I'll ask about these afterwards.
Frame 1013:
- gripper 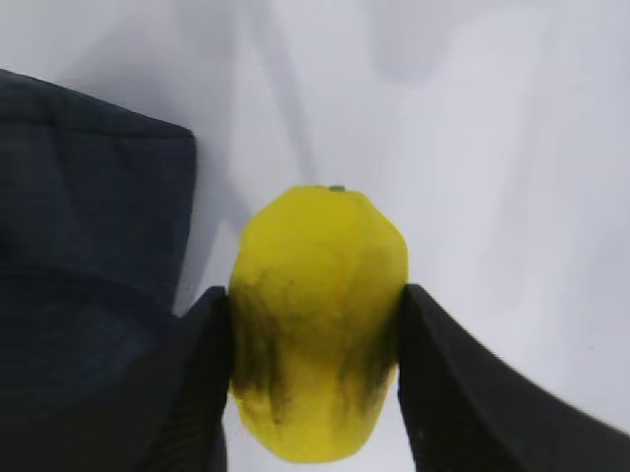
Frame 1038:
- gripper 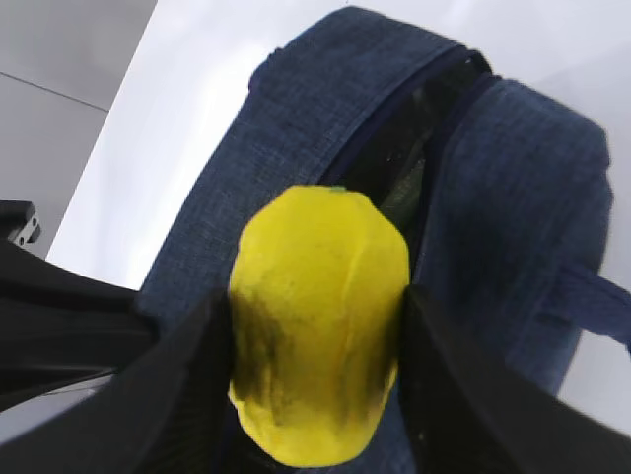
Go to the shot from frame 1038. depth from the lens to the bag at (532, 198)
5.5 inches

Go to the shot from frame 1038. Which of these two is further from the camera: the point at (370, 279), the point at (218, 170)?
The point at (218, 170)

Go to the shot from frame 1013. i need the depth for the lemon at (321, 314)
4.0 inches

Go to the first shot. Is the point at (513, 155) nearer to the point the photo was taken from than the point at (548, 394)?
Nope

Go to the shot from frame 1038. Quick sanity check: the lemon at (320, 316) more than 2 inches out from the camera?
Yep

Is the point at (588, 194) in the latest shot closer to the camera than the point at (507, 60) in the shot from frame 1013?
Yep

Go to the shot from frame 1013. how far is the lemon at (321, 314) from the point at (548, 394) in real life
1.8 inches

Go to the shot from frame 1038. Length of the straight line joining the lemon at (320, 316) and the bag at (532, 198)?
3.1 inches

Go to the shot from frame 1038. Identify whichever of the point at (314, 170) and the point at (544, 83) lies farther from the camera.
The point at (544, 83)

